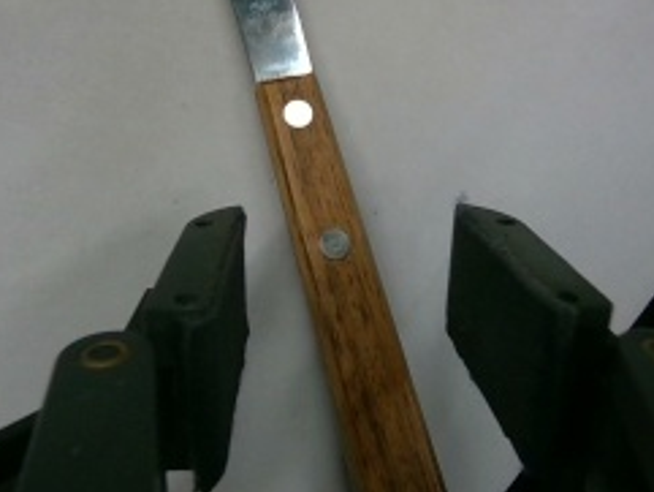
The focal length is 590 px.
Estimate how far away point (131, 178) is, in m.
0.12
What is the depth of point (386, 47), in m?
0.13
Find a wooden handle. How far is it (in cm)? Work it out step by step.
Pixel: (394, 471)
Opposite edges: (316, 321), (386, 300)
Size in the image = sqrt((386 - 316)**2 + (321 - 300)**2) = 73 px
True size ~ 1.4 cm
Distance from the camera = focal length * true size / size in the image = 590 * 1.4 / 73 = 11.3 cm
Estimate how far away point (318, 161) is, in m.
0.12
